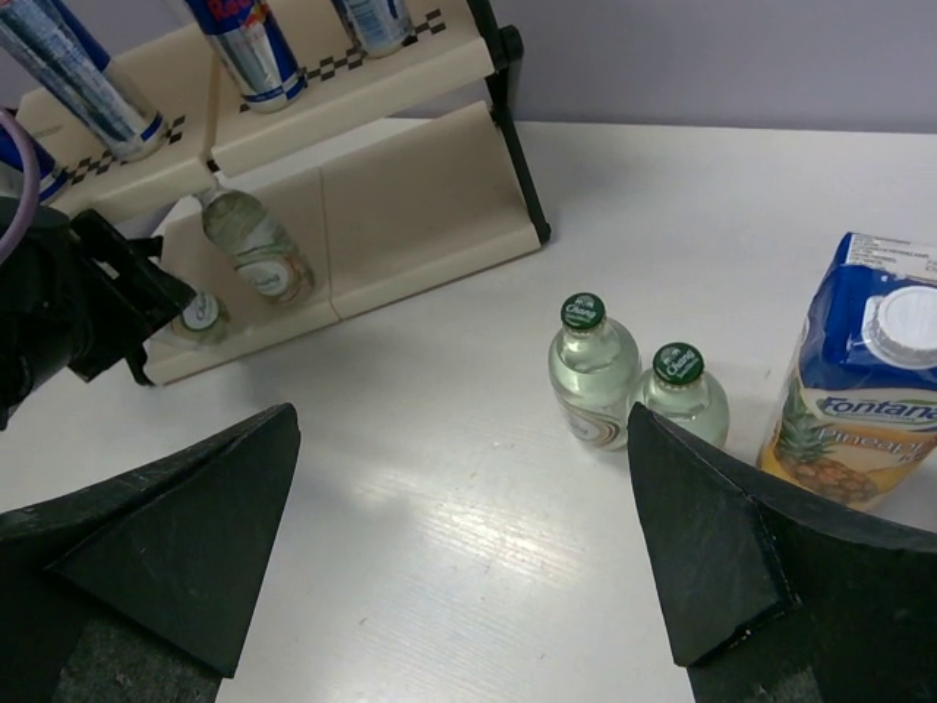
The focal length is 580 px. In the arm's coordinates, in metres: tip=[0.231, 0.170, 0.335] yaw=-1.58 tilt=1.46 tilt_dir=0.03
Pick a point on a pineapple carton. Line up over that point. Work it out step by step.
Pineapple carton: pixel (857, 397)
Spot straight below the gripper: (607, 611)
Gap right in the picture ≈ 0.139 m
Gap up in the picture ≈ 0.055 m
Picture right, in the arm's axes = (cos(yaw), sin(yaw)) = (cos(-1.58), sin(-1.58)) = (-0.009, -1.000)
Picture up, in the arm's axes = (-sin(yaw), cos(yaw)) = (1.000, -0.009)
Move = gap right × picture right + gap up × picture up = 0.139 × (-0.009, -1.000) + 0.055 × (1.000, -0.009) = (0.054, -0.139) m
New position = tip + move = (0.231, 0.170) + (0.054, -0.139) = (0.285, 0.031) m
Distance to move = √(0.054² + (-0.139)²) = 0.149 m
Lined up already (within 0.02 m)? 0.149 ≥ 0.02, so no
